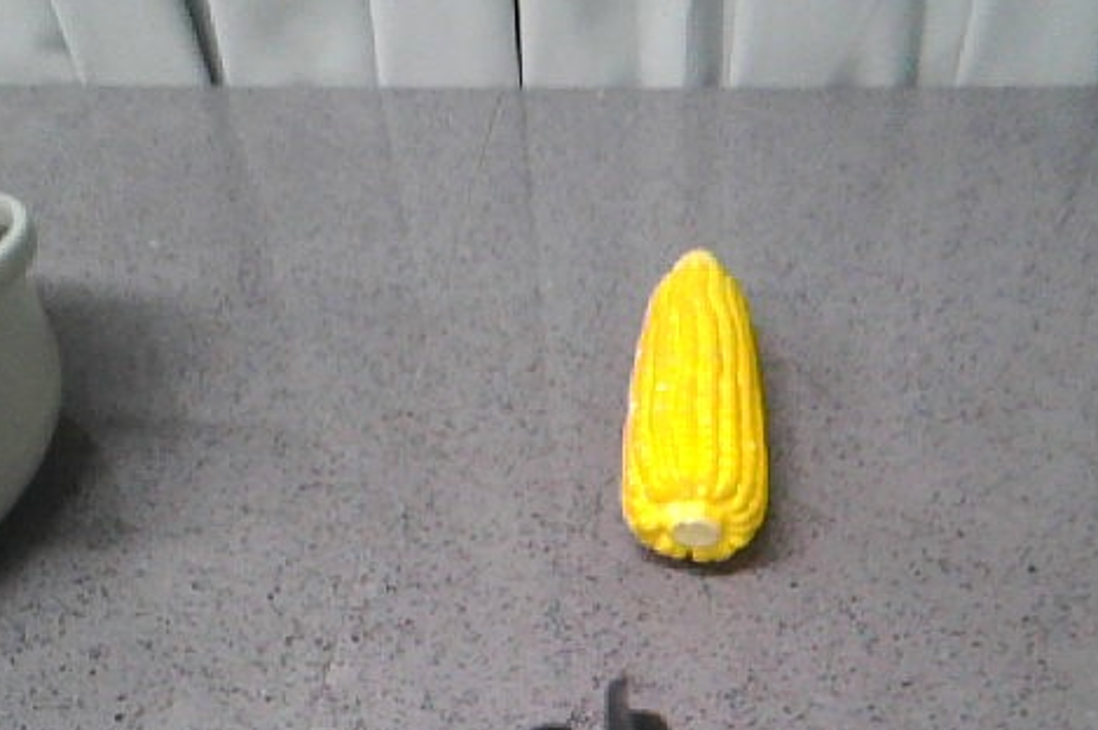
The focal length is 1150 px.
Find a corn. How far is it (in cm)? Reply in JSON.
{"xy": [691, 438], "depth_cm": 39.6}
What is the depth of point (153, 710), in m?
0.369
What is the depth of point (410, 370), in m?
0.503
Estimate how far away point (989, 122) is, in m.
0.667
